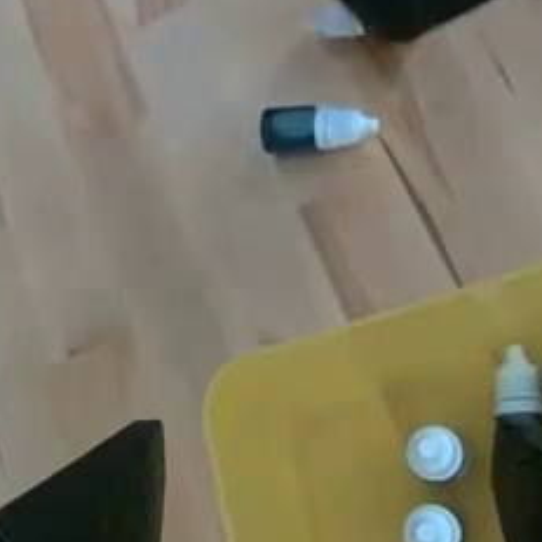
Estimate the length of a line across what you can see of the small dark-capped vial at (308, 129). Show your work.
Real span ≈ 4.9 cm
Endpoints: (260, 134), (379, 122)
Span in the image = √((379 − 260)² + (134 − 122)²) = 120 px
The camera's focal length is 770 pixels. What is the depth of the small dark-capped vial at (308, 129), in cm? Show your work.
Depth = focal length × real span ÷ span in the image = 770 × 4.9 ÷ 120 = 31.4 cm
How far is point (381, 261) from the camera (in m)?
0.307
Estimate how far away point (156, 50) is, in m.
0.368
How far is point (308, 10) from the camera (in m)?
0.347
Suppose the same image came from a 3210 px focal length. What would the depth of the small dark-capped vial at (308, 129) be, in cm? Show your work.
Depth = focal length × real span ÷ span in the image = 3210 × 4.9 ÷ 120 = 131.1 cm
